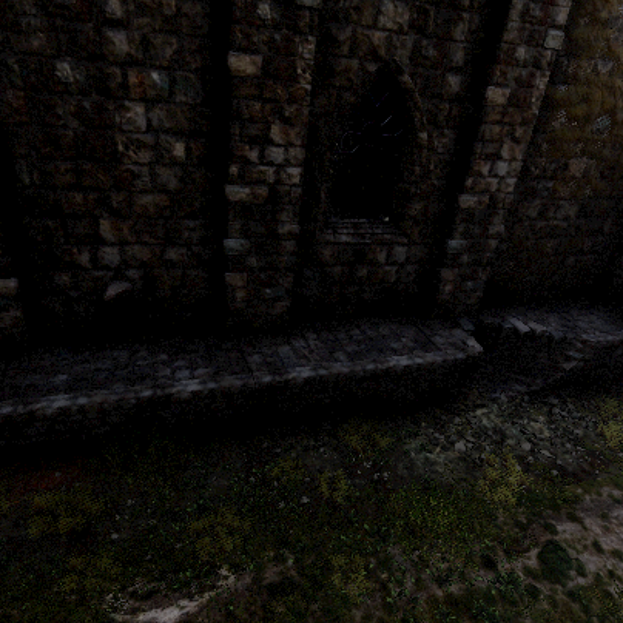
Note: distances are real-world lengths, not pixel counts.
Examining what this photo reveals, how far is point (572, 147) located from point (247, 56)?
7.36 m

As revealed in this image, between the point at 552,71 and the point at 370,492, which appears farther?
the point at 552,71

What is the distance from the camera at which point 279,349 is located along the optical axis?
9.66 m

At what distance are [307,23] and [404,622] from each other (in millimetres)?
8417

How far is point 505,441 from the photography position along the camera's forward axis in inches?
378

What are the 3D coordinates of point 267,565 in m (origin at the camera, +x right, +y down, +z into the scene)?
(-0.60, 3.44, 6.74)

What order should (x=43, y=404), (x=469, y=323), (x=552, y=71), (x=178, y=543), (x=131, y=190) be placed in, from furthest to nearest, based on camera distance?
(x=469, y=323)
(x=552, y=71)
(x=131, y=190)
(x=43, y=404)
(x=178, y=543)

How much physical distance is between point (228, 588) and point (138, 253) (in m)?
5.51

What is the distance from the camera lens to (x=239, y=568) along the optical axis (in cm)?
665

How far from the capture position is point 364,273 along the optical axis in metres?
10.4

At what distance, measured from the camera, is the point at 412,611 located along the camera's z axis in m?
6.47

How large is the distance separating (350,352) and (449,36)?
5939 mm

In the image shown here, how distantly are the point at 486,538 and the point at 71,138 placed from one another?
28.8 feet

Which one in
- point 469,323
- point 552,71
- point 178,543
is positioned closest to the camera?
point 178,543

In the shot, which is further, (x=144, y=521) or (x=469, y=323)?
(x=469, y=323)

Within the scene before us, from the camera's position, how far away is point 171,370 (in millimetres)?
8724

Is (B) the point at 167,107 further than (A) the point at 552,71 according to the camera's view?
No

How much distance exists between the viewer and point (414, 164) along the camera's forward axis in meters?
9.56

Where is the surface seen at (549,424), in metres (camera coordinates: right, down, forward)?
(4.96, 2.36, 10.34)

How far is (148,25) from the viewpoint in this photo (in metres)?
7.01

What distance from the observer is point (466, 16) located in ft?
27.5

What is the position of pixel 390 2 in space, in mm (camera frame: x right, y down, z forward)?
(1271, -4959, 7861)

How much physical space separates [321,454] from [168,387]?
113 inches
